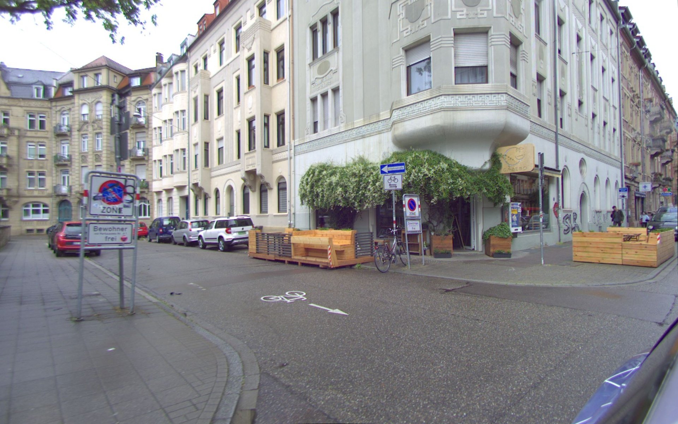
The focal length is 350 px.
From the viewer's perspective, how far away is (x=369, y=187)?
13219mm

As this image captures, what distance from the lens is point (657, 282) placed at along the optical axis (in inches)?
284

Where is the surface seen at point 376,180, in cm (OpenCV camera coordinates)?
(156, -100, 1305)

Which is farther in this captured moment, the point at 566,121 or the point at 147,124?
the point at 147,124

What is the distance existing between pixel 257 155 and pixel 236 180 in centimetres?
459

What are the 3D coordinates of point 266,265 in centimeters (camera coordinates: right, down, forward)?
(-221, 180, 1130)

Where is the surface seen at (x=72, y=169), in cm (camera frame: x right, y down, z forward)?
(-3255, -462, 4363)

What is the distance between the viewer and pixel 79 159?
137ft

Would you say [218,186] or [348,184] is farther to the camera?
[218,186]

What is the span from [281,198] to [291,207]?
1551 millimetres

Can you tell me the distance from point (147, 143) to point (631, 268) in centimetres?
4390

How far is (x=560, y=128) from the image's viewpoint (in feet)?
54.8

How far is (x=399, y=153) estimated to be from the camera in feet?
42.2

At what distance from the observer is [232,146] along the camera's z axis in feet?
81.0

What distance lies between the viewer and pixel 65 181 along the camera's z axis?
44364mm

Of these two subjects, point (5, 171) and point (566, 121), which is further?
point (5, 171)

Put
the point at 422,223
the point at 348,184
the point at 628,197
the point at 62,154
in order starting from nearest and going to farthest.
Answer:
the point at 422,223, the point at 348,184, the point at 628,197, the point at 62,154

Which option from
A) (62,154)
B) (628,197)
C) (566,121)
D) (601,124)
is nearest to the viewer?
(566,121)

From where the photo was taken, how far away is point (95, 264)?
43.2 feet

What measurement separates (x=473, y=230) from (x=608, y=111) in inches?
740

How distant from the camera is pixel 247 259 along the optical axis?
1337 cm

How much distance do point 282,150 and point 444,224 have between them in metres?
10.7

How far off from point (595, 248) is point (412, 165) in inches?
232
